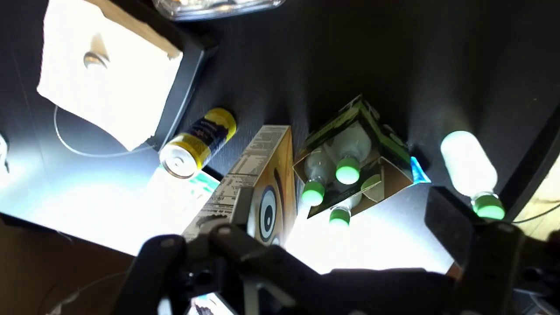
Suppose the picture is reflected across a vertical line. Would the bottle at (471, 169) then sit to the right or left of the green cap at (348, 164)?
Left.
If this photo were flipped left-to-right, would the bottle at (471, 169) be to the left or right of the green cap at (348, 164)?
Left.
